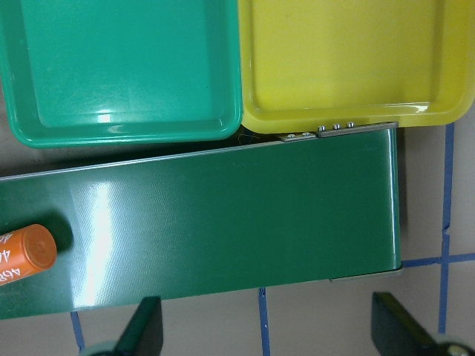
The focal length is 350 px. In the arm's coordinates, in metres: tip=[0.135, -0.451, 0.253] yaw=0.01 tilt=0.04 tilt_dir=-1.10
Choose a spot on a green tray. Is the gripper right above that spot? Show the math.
Green tray: at (98, 72)
Spot straight below the gripper: (247, 207)
Gap right in the image: about -0.160 m
Gap up in the image: about 0.145 m
Image right, in the arm's axes = (cos(yaw), sin(yaw)) = (cos(0.01), sin(0.01)) = (1.000, 0.010)
Image up, in the arm's axes = (-sin(yaw), cos(yaw)) = (-0.010, 1.000)
Move = gap right * image right + gap up * image up = -0.160 * (1.000, 0.010) + 0.145 * (-0.010, 1.000) = (-0.161, 0.143) m
New position = tip + move = (0.135, -0.451) + (-0.161, 0.143) = (-0.026, -0.308) m
Distance to move = sqrt((-0.161)^2 + 0.143^2) = 0.215 m
Lined up (within 0.02 m)? 0.215 >= 0.02, so no
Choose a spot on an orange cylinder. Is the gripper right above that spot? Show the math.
Orange cylinder: at (28, 248)
Spot straight below the gripper: (247, 207)
Gap right in the image: about -0.210 m
Gap up in the image: about -0.029 m
Image right, in the arm's axes = (cos(yaw), sin(yaw)) = (cos(0.01), sin(0.01)) = (1.000, 0.010)
Image up, in the arm's axes = (-sin(yaw), cos(yaw)) = (-0.010, 1.000)
Move = gap right * image right + gap up * image up = -0.210 * (1.000, 0.010) + (-0.029) * (-0.010, 1.000) = (-0.210, -0.031) m
New position = tip + move = (0.135, -0.451) + (-0.210, -0.031) = (-0.075, -0.482) m
Distance to move = sqrt((-0.210)^2 + (-0.031)^2) = 0.212 m
Lined up (within 0.02 m)? 0.212 >= 0.02, so no
